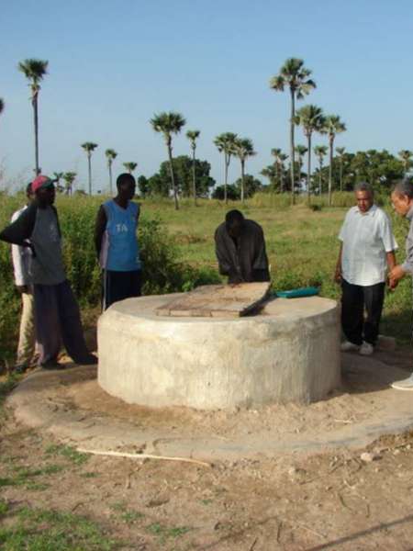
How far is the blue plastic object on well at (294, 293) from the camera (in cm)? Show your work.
Edges: (276, 295), (319, 290)
Actual size ≈ 35.4 cm
Size in the image = sqrt((319 - 276)^2 + (295 - 290)^2) = 43 px
Focal length ≈ 680 px
Distance from the camera = focal length * actual size / size in the image = 680 * 35.4 / 43 = 559.8 cm
